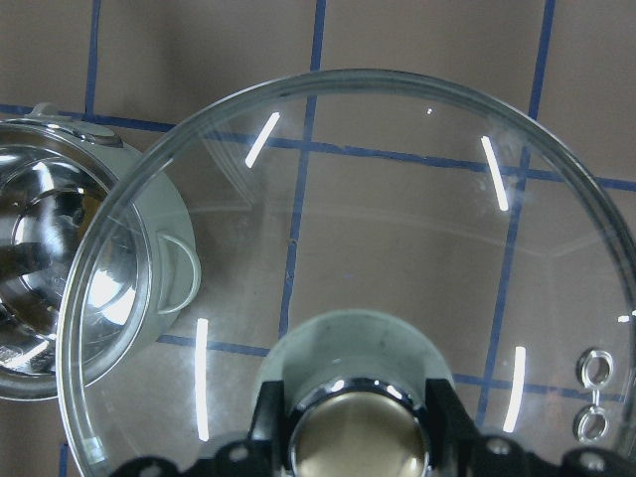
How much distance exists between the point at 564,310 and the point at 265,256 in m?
0.335

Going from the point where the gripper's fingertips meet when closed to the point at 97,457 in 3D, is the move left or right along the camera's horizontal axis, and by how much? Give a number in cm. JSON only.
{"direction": "left", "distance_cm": 10.9}

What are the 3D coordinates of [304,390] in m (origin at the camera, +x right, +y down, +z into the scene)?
(-0.005, 0.049, 0.151)

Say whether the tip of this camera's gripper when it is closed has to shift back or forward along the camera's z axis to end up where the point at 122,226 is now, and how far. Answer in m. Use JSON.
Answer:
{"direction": "forward", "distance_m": 0.036}

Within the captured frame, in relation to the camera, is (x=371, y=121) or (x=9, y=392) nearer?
(x=9, y=392)

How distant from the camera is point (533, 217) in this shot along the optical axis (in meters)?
0.498

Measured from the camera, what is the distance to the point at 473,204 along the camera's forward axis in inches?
19.72

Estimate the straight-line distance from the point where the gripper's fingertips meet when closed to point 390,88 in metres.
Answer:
0.124

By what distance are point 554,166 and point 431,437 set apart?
12.3 centimetres

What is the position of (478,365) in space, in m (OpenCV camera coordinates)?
(0.178, 0.143, 0.520)

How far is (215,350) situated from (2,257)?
9.54 inches

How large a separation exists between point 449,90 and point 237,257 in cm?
36.8

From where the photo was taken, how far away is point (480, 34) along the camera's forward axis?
48.1 cm

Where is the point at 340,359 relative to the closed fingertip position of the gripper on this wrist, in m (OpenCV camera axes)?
(-0.005, -0.016, 0.000)

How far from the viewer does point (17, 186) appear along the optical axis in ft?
1.510

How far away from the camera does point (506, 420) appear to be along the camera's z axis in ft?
1.721

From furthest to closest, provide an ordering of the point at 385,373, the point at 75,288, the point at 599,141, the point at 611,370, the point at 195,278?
1. the point at 599,141
2. the point at 195,278
3. the point at 611,370
4. the point at 75,288
5. the point at 385,373

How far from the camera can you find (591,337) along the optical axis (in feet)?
1.670

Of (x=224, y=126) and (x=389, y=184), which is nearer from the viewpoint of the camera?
(x=224, y=126)

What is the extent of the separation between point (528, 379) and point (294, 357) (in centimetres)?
44.6

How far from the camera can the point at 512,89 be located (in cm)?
48.6

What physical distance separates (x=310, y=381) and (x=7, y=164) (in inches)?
16.56

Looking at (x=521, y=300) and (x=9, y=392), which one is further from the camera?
(x=521, y=300)

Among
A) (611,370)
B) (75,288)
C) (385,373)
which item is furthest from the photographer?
(611,370)

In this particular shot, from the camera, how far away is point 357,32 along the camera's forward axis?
48.7 centimetres

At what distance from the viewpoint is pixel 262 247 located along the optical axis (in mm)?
515

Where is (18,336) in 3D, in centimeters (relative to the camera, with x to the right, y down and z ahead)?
(-31.0, 10.1, 47.3)
